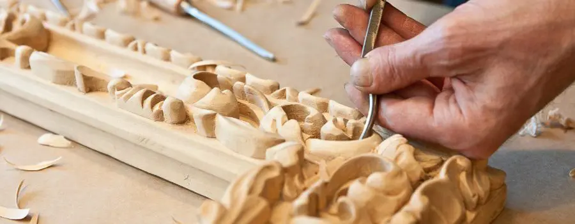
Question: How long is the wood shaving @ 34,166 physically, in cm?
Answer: 3.7

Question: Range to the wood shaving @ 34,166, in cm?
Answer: 59.2

